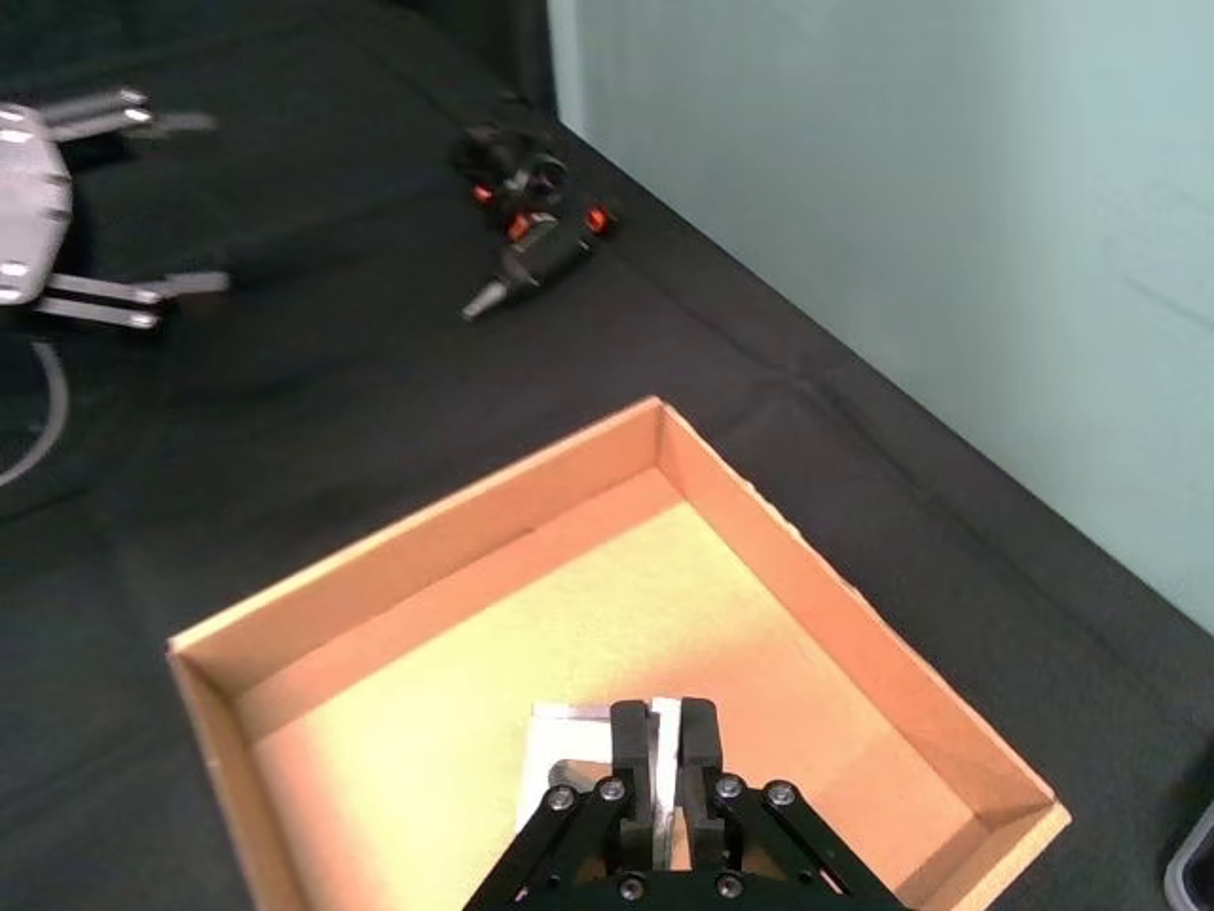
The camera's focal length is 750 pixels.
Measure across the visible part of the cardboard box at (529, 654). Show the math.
Actual size ≈ 24.4 cm
Opposite edges: (169, 654), (913, 654)
Size in pixels = 913 − 169 = 744 px
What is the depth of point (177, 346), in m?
0.38
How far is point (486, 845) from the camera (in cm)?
24.2
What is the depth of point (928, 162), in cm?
60.0
